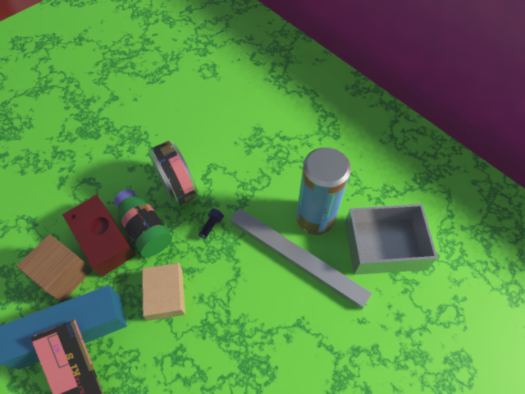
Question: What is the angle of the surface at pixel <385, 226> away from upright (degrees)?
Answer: 90°.

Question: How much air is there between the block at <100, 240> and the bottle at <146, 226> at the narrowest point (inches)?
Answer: 0.2 inches.

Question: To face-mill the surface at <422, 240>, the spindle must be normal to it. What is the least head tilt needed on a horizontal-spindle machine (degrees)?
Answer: 0°.

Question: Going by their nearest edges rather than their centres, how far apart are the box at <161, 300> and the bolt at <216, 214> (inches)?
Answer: 1.9 inches.

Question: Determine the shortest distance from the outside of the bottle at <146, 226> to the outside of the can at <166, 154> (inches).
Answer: 1.0 inches.

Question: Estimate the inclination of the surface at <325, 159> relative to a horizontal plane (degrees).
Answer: 0°.

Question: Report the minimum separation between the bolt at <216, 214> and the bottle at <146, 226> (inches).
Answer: 1.4 inches.

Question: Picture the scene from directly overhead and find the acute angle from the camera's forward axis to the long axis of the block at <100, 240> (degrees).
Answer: 36°.

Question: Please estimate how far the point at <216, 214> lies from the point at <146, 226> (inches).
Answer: 3.7 inches.

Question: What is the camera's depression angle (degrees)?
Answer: 61°.

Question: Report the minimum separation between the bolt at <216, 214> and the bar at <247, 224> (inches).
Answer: 0.4 inches.

